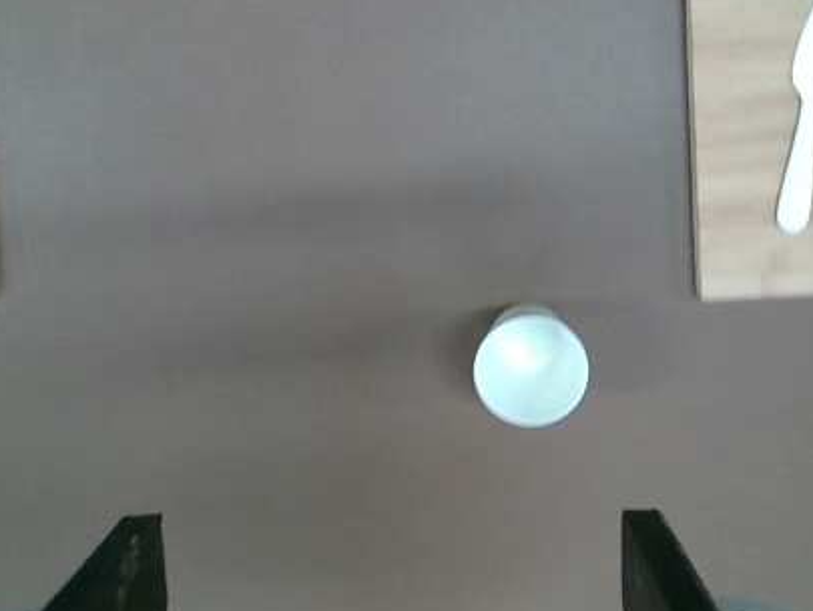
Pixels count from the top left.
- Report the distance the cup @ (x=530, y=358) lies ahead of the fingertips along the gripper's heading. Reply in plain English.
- Looks like 38.4 cm.
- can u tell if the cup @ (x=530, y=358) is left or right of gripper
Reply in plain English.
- The answer is right.
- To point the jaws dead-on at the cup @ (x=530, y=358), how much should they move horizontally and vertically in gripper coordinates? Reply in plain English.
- It's 7.6 cm right and 6.9 cm down.
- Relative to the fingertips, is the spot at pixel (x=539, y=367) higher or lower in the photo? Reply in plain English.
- In the photo, the spot at pixel (x=539, y=367) appears higher than the fingertips.
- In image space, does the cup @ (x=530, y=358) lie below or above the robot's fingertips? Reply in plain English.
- The cup @ (x=530, y=358) appears above the robot's fingertips in the picture.
